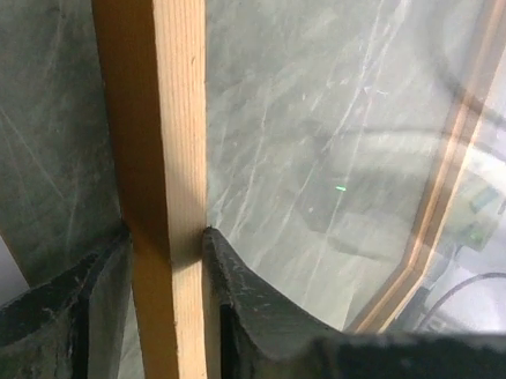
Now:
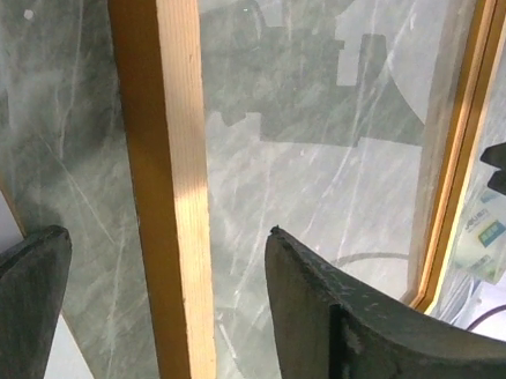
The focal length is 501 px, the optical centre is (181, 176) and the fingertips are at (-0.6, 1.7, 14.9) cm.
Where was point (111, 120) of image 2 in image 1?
[58, 27]
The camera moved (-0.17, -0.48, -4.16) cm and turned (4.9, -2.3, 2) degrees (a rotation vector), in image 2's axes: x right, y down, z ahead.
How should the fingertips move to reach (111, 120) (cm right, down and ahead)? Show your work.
In image 1: (58, 27)
Lens distortion: small
Corrected for the turn = (58, 27) rotated by (-4.9, 2.3, -2) degrees = (77, 78)
Disparity in y = 78 - 120 = -42 px
Pixels from centre = 78 - 176 = -98 px
Depth = (focal length × move down - pixels from centre × move ahead) / disparity = (501 × (-0.48) - (-98) × (-4.16)) / (-42) = (-240.48 - 407.68) / (-42) = -648.16 / (-42) = 15.4 cm
Right of the camera = (x - centre x) × depth / focal length = (111 - 181) × 15.4 / 501 = -2.2 cm
Down from the camera = (y - centre y) × depth / focal length = (120 - 176) × 15.4 / 501 = -1.7 cm
Offset = (right, down, depth) - fingertips = (-2.2, -1.7, 15.4) - (-0.6, 1.7, 14.9) = (-1.6, -3.4, 0.5) cm
Is that point where the fingertips would close? no
